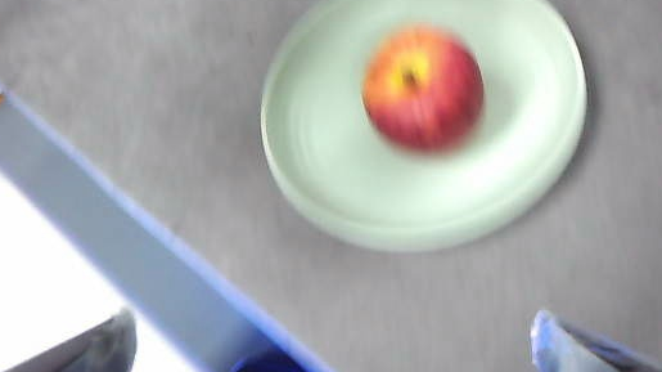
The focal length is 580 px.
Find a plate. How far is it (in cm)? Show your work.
Pixel: (329, 166)
Edges: (261, 106), (586, 106)
Size in pixels = 586 - 261 = 325 px
Actual size ≈ 20.3 cm
Depth = focal length × actual size / size in pixels = 580 × 20.3 / 325 = 36.2 cm
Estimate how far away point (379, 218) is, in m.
0.363
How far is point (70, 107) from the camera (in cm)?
46.2
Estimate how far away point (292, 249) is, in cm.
37.4
